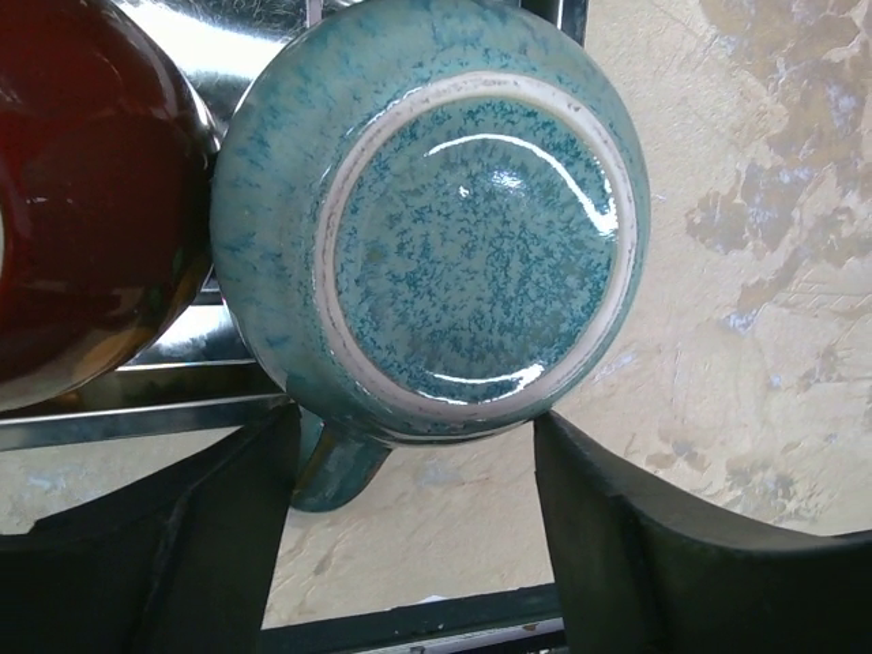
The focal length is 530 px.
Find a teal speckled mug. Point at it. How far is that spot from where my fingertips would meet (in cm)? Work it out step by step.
Where the fingertips would meet: at (415, 419), depth ≈ 14.8 cm
Teal speckled mug: at (431, 207), depth ≈ 9.9 cm
Forward = object depth − fingertip depth = 9.9 − 14.8 = -4.9 cm
Right of the fingertips ≈ 0.6 cm
Down from the fingertips ≈ -4.7 cm
Total distance = √(forward² + right² + down²) = √((-4.9)² + 0.6² + (-4.7)²) = 6.8 cm
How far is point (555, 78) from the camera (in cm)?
9.9
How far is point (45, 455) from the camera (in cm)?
17.4
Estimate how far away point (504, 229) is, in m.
0.10
